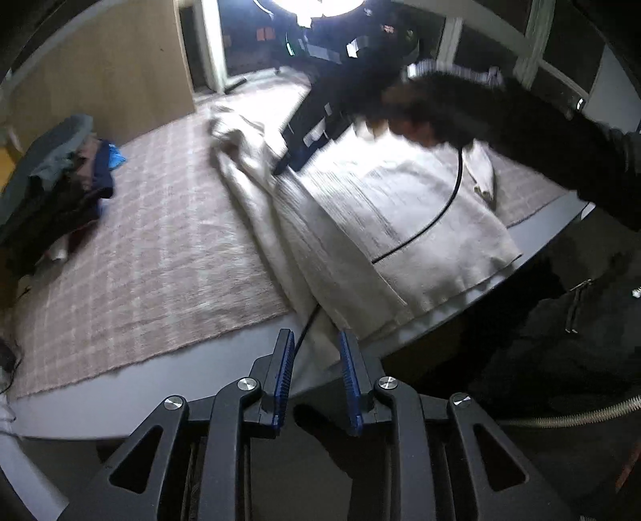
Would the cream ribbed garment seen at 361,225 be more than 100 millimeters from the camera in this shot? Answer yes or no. Yes.
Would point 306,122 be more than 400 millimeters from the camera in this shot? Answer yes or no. No.
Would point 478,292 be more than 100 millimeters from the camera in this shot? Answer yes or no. Yes.
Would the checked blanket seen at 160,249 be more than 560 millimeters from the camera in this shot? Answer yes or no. No.
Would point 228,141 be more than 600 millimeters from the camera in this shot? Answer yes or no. No.
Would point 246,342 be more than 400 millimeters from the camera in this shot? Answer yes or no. No.
